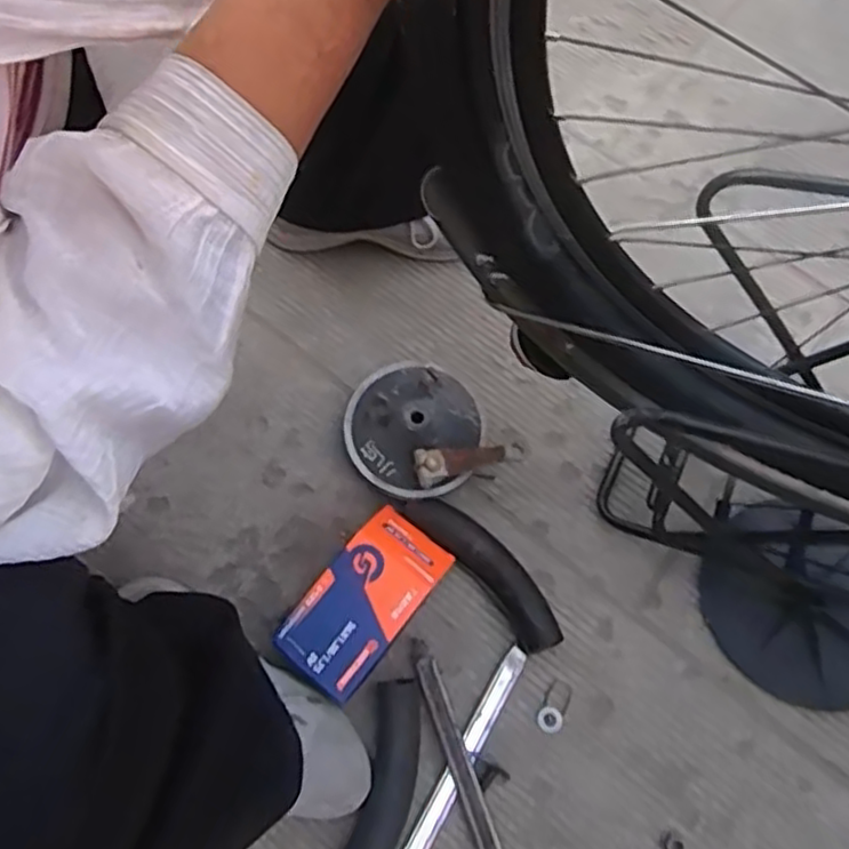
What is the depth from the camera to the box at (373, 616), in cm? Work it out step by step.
Edge pixels: (423, 533), (302, 678)
Physical span across the view: about 15.8 cm
Apparent span = sqrt((423 - 302)^2 + (678 - 533)^2) = 189 px
Focal length: about 760 px
Depth = focal length * physical span / apparent span = 760 * 15.8 / 189 = 63.5 cm
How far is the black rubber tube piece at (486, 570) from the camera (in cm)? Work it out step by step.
Edge pixels: (426, 499), (555, 646)
Physical span across the view: about 16.9 cm
Apparent span = sqrt((555 - 426)^2 + (646 - 499)^2) = 196 px
Depth = focal length * physical span / apparent span = 760 * 16.9 / 196 = 65.5 cm
